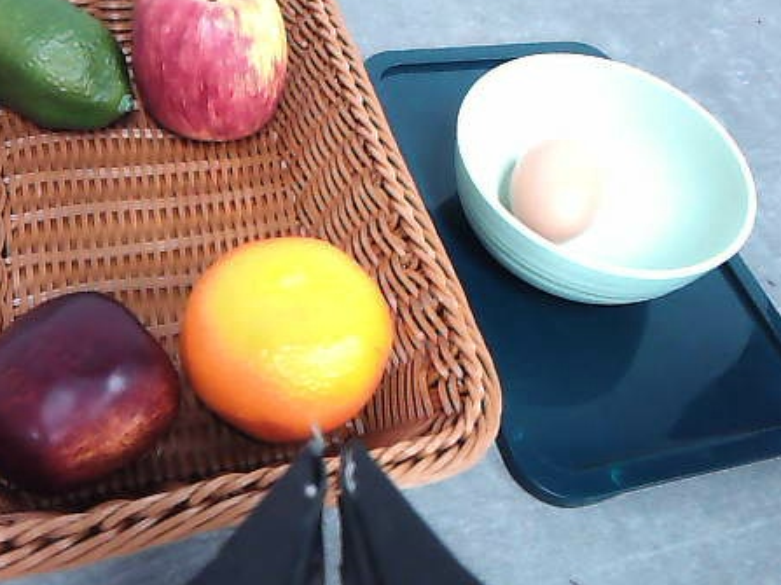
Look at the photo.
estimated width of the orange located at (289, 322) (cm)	7.2
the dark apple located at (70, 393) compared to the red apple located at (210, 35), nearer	dark apple
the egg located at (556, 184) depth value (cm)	38.5
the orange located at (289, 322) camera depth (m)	0.266
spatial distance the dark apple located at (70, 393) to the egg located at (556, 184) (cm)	24.9
